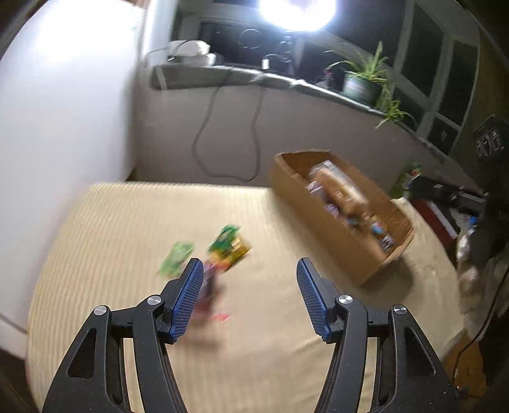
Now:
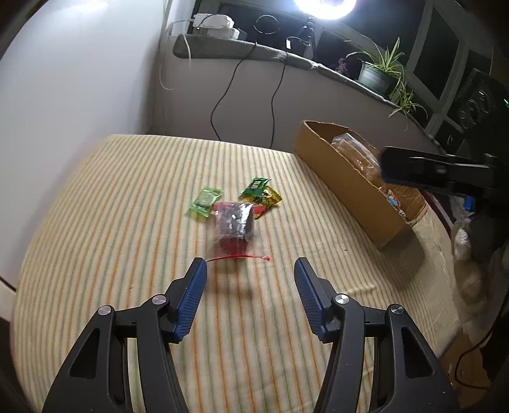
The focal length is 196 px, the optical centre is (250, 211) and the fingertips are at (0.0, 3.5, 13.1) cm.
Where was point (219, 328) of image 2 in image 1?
[189, 373]
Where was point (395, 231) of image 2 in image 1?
[377, 264]
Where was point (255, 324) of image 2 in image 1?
[221, 370]
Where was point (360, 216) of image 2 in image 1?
[338, 253]
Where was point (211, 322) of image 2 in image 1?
[182, 369]
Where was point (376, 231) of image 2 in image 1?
[354, 269]
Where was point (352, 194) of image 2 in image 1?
[328, 233]
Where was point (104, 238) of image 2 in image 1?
[93, 295]
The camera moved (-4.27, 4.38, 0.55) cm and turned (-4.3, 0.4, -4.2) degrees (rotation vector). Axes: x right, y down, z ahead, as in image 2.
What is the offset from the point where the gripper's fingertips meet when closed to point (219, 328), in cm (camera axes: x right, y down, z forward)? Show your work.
Match in image 1: (189, 373)
Lens distortion: too large to triangulate
Depth ~ 13.0 cm
Right of the camera ~ -2.4 cm
Down from the camera ~ 9.1 cm
Offset = (right, down, depth) - fingertips = (-2.4, 9.1, 13.0) - (0.0, 3.5, 13.1) = (-2.4, 5.6, -0.1) cm
Would the fingertips close on that exact spot? no
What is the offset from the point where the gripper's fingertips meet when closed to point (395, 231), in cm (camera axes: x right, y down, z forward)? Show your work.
Match in image 1: (377, 264)
Lens distortion: too large to triangulate
Depth ~ 20.5 cm
Right of the camera ~ 19.1 cm
Down from the camera ~ 2.7 cm
Offset = (right, down, depth) - fingertips = (19.1, 2.7, 20.5) - (0.0, 3.5, 13.1) = (19.1, -0.8, 7.4) cm
Would the fingertips close on that exact spot? no
